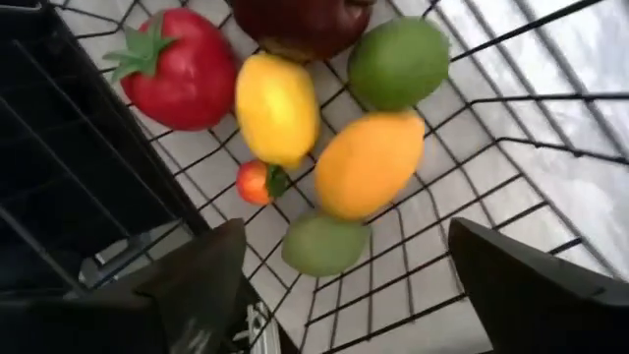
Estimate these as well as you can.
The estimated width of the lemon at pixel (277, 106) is 1.9 inches.
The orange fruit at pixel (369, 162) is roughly 1.9 inches across.
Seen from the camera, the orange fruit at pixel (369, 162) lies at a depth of 6.7 inches.
